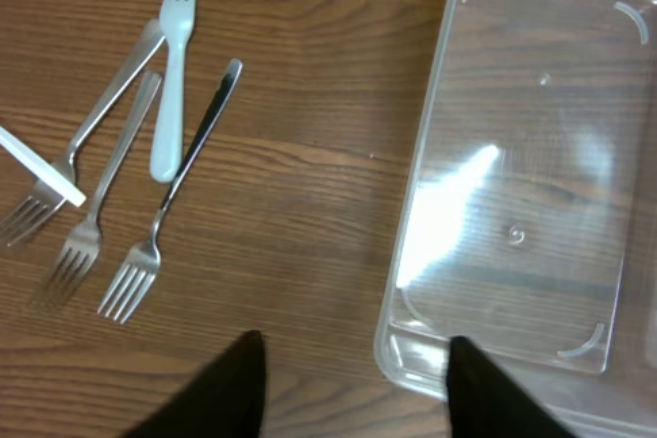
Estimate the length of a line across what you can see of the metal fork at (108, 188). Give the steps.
Physical size ~ 17.6 cm
Endpoints: (52, 306), (160, 82)
Size in the image = sqrt((160 - 52)**2 + (306 - 82)**2) = 249 px
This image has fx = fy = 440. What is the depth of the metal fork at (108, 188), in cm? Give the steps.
Distance = focal length * physical size / size in the image = 440 * 17.6 / 249 = 31.1 cm
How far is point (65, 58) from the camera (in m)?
0.327
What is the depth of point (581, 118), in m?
0.329
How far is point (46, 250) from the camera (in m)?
0.308
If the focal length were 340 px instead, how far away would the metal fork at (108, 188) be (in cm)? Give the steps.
Distance = focal length * physical size / size in the image = 340 * 17.6 / 249 = 24.0 cm
